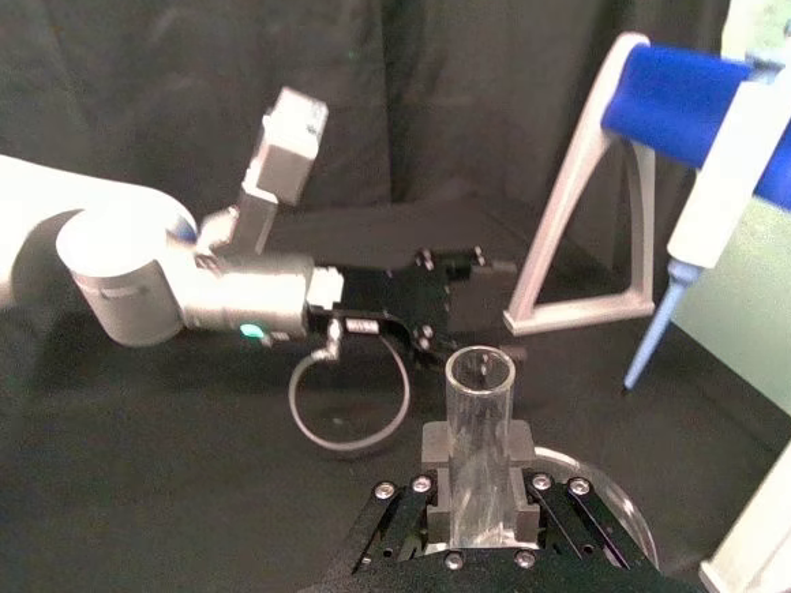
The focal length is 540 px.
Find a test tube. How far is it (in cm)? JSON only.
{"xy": [480, 374], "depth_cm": 14.1}
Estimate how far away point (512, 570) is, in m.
0.096
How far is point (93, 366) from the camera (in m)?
0.465
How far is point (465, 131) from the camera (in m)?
0.798
